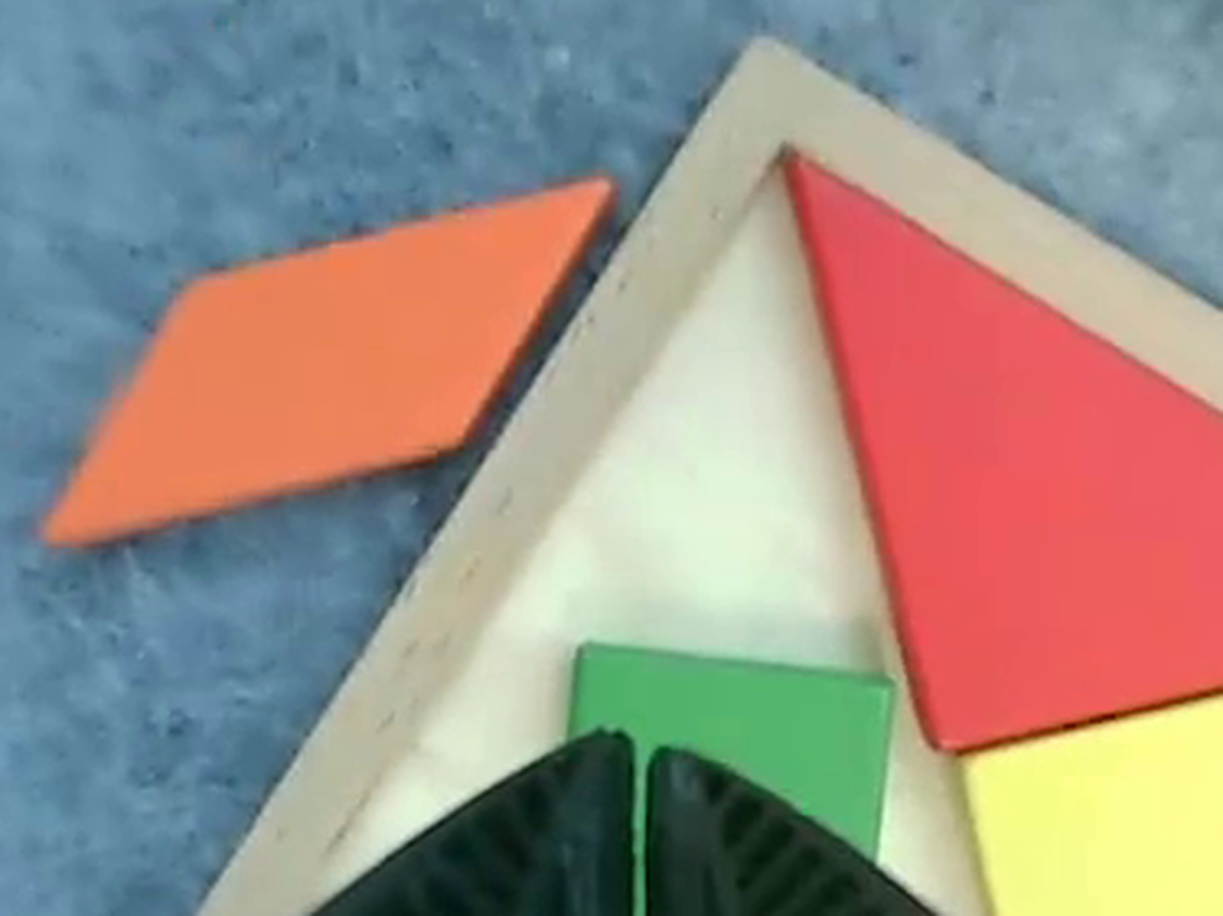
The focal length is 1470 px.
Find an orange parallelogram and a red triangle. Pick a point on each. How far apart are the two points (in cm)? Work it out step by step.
Orange parallelogram: pixel (324, 356), depth ≈ 16.2 cm
Red triangle: pixel (1090, 487), depth ≈ 16.5 cm
Offset across the image ≈ 8.6 cm
Depth offset = 16.5 − 16.2 = 0.3 cm
Straight-line distance = √(offset across the image² + depth offset²) = √(8.6² + 0.3²) = 8.6 cm
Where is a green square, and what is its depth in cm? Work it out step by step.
Pixel: (748, 741)
Edges: (568, 727), (885, 767)
Span in pixels = √((885 − 568)² + (767 − 727)²) = 320 px
Real span ≈ 3.5 cm
Distance = focal length × real span ÷ span in pixels = 1470 × 3.5 ÷ 320 = 16.1 cm
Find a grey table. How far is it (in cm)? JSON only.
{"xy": [50, 14], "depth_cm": 17.2}
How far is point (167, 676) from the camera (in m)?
0.17
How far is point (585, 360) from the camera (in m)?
0.16
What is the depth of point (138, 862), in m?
0.17
